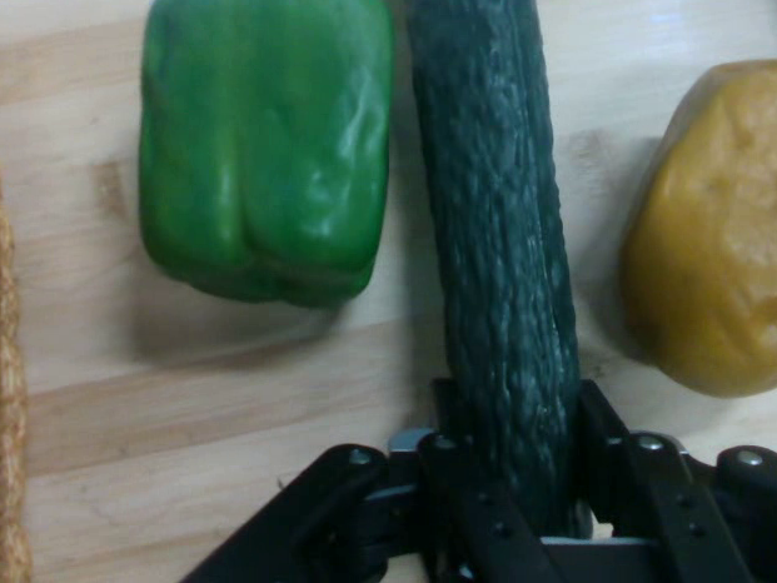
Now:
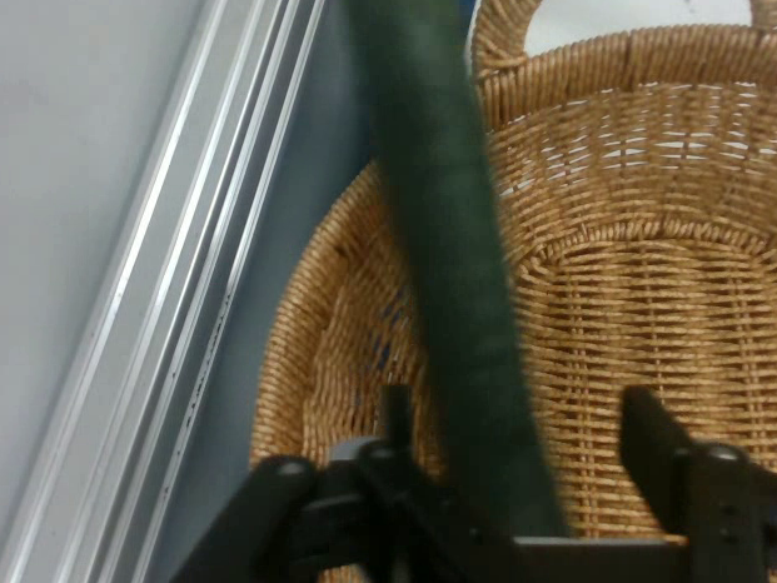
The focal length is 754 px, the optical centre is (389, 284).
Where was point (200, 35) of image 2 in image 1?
out of view
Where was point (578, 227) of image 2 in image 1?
out of view
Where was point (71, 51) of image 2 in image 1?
out of view
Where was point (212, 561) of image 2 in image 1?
on the gripper
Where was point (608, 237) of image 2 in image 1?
out of view
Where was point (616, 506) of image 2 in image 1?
out of view
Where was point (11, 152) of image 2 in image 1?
out of view
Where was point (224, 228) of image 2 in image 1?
out of view
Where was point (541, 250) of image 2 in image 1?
out of view
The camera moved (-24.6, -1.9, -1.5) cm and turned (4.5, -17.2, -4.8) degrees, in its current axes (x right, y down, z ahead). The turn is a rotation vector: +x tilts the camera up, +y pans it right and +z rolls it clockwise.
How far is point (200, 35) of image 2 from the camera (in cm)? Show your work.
In image 1: out of view, so can't triangulate
Depth by eye ≈ 42.1 cm
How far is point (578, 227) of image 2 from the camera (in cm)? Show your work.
In image 1: out of view, so can't triangulate
Depth by eye ≈ 30.8 cm
